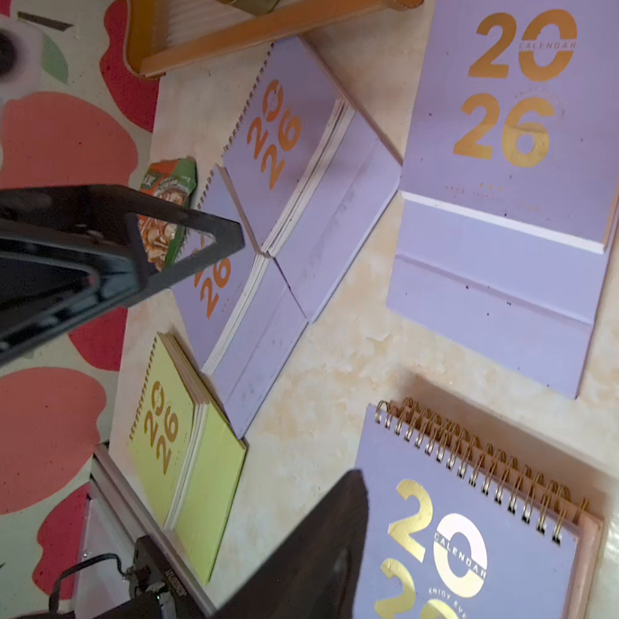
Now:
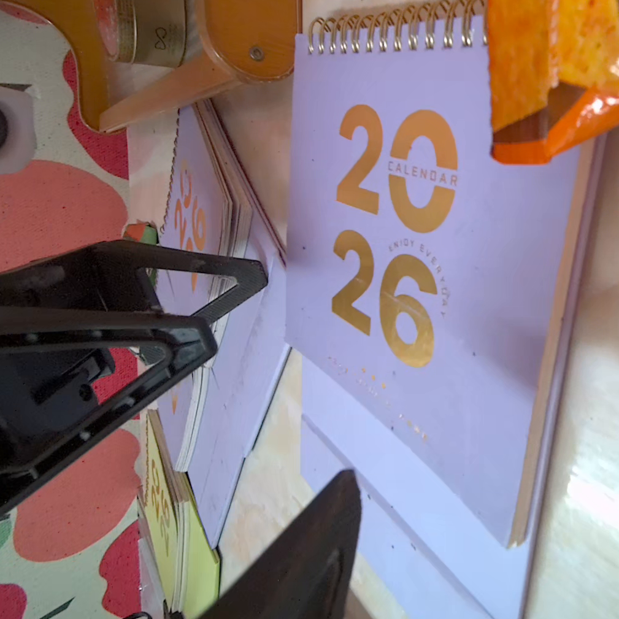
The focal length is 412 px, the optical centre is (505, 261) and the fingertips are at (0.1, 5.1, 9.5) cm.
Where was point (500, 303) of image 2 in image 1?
[603, 105]
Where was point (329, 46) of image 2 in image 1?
out of view
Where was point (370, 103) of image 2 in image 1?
[506, 11]
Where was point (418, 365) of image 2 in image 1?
[533, 163]
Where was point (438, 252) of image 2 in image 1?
[556, 90]
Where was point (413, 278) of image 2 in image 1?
[534, 111]
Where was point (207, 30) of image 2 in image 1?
out of view
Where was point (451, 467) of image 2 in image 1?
[555, 219]
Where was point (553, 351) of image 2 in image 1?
out of view
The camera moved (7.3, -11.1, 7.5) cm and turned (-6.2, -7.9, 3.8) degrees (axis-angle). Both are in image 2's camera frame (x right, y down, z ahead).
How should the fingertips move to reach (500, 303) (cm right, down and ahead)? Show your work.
Match in image 1: (603, 105)
Lens distortion: small, but non-square pixels can throw off triangulation
Depth ≈ 11.9 cm
Right of the camera = (x - centre x) · depth / focal length = (500 - 505) · 11.9 / 412 = -0.1 cm
Down from the camera = (y - centre y) · depth / focal length = (303 - 261) · 11.9 / 412 = 1.2 cm
From the fingertips = (right, down, depth) - fingertips = (-0.1, 1.2, 11.9) - (0.1, 5.1, 9.5) = (-0.2, -3.9, 2.4) cm
Is that point where the fingertips would close? no
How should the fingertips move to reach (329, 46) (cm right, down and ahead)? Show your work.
Match in image 1: out of view, so can't triangulate
Depth ≈ 16.4 cm
Right of the camera ≈ -7.0 cm
Down from the camera ≈ -8.0 cm
From the fingertips = (right, down, depth) - fingertips = (-7.0, -8.0, 16.4) - (0.1, 5.1, 9.5) = (-7.1, -13.1, 6.9) cm
Is that point where the fingertips would close? no
